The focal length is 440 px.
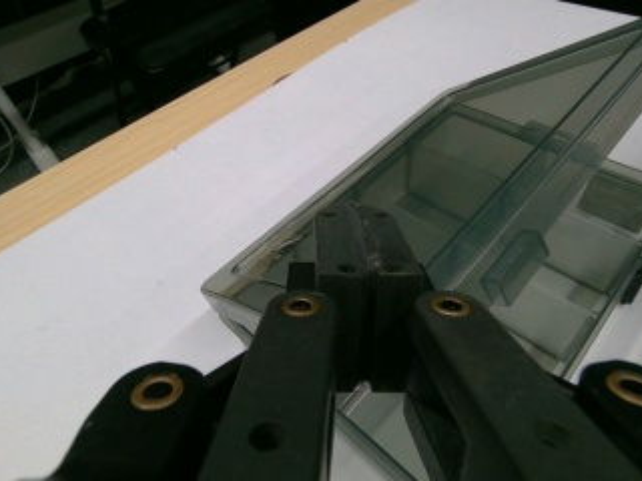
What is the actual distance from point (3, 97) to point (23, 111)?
0.772 feet

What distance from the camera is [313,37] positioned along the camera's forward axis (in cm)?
50.1

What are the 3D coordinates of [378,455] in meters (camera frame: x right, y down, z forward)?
(0.020, 0.077, 0.155)

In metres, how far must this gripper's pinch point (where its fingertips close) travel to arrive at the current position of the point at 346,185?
0.134

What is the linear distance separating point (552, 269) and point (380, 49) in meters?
0.277

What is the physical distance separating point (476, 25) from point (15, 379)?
479 millimetres

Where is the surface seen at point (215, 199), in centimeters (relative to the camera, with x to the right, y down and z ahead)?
(-7.4, -2.9, 30.8)

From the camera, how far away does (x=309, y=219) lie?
0.227m

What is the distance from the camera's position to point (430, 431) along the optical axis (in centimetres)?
7.4

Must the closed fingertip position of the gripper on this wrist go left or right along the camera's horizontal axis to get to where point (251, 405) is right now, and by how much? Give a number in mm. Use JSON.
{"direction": "left", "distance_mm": 18}

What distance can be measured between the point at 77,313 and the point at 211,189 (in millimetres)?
119

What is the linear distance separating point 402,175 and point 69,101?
1.880 meters

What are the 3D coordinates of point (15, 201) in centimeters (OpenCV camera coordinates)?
(-25.7, -3.3, 36.3)

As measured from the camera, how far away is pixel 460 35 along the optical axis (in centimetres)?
42.3

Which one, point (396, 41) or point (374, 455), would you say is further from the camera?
point (396, 41)

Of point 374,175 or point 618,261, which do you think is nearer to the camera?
point 618,261

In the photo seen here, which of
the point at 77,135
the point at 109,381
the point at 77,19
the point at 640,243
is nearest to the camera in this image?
the point at 640,243

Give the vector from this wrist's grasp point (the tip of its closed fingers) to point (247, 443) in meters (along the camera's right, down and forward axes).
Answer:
(-0.018, 0.021, -0.063)

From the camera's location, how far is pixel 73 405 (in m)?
0.220

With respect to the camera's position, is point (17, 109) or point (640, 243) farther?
point (17, 109)

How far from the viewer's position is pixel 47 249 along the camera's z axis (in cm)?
29.5

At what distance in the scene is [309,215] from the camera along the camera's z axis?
9.00 inches

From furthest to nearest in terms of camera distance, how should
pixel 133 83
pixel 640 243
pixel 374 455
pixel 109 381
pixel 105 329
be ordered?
pixel 133 83 → pixel 105 329 → pixel 109 381 → pixel 640 243 → pixel 374 455

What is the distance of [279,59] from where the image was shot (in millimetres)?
477

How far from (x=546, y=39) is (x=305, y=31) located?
260mm

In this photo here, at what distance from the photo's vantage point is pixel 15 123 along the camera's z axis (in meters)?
1.380

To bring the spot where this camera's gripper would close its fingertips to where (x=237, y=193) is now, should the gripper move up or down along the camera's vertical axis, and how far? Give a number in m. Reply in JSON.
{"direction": "up", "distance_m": 0.035}
